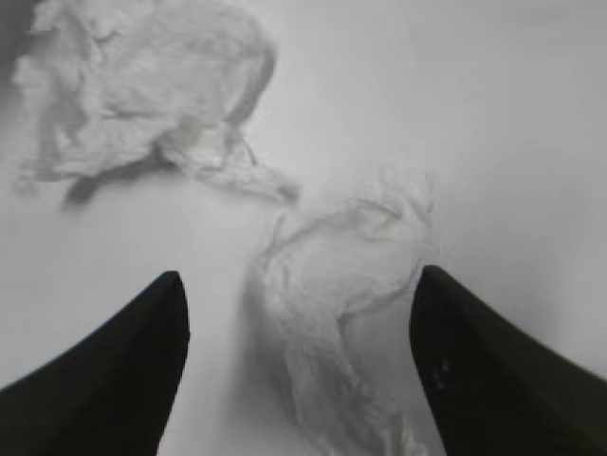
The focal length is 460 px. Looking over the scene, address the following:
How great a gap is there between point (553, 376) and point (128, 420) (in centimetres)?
7.3

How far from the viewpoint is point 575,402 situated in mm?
66

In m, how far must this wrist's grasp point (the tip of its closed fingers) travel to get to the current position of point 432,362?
0.035

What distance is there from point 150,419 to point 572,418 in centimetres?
7.7

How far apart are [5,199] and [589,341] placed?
0.209 m

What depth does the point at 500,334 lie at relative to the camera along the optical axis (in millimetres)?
87

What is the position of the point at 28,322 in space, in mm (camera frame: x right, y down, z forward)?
(-101, 41, 171)

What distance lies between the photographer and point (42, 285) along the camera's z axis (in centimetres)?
17.2

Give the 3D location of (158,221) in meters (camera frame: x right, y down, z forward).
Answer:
(-0.053, 0.004, 0.170)

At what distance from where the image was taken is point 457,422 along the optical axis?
0.309 ft

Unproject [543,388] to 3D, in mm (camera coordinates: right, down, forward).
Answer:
(36, 26, 70)

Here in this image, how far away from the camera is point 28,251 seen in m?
0.174

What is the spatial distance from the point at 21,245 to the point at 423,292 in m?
0.148

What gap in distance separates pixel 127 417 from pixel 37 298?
0.110m

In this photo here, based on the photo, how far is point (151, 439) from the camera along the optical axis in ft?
0.318

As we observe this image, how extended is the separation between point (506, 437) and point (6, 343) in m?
0.172

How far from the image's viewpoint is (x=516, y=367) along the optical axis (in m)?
0.076

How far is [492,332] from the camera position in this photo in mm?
88

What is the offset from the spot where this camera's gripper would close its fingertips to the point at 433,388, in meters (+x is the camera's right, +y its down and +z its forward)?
(0.030, 0.015, -0.014)

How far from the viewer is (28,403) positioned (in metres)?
0.068
